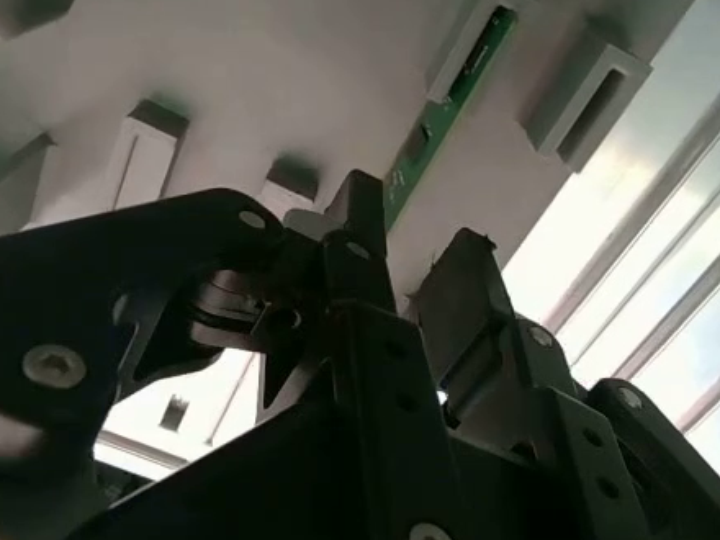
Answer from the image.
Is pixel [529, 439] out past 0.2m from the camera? no
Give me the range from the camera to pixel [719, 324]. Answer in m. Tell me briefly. I'd say 0.249m.
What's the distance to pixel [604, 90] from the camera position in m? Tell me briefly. Somewhere near 0.181m.
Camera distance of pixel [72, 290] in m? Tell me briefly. Close to 0.082m.
